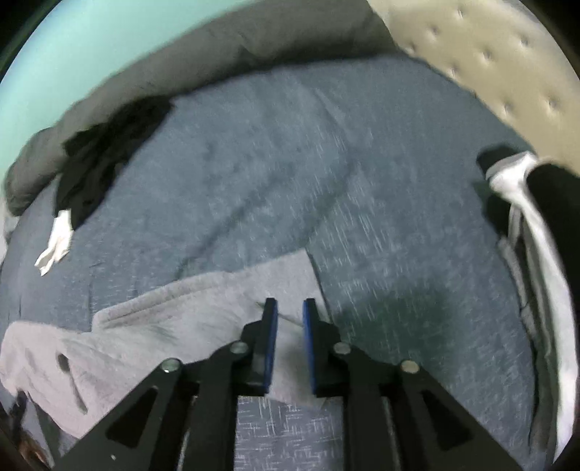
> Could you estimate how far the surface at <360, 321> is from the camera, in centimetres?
18 cm
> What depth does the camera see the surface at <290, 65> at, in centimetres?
47 cm
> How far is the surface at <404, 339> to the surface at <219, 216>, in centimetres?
24 cm
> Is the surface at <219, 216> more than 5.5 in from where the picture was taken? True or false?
true
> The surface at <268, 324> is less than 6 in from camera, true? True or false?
true
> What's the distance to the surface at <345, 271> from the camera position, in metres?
0.21 m
